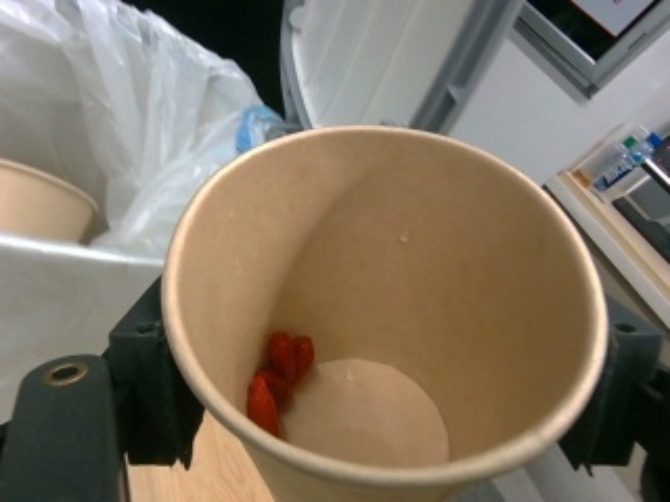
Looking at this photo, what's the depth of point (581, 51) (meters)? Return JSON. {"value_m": 1.286}
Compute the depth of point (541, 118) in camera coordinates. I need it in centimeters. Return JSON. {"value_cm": 139.0}
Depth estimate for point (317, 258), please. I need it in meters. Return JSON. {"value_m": 0.127}
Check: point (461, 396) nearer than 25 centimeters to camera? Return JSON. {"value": true}
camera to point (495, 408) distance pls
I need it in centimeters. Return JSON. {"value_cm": 9.5}
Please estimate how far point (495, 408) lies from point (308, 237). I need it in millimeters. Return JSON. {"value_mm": 59}
